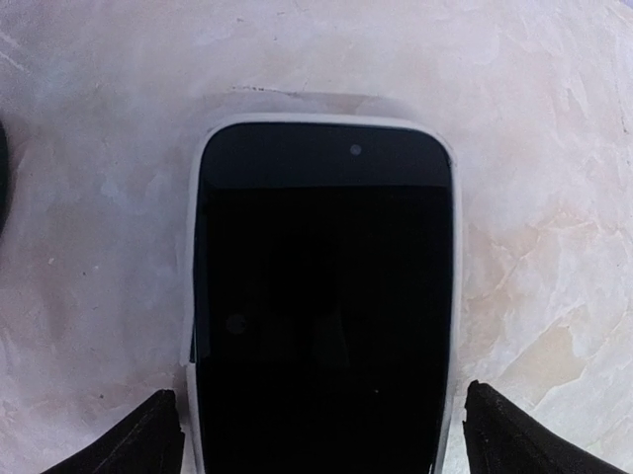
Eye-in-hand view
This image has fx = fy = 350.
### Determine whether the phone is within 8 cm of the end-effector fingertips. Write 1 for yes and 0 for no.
1

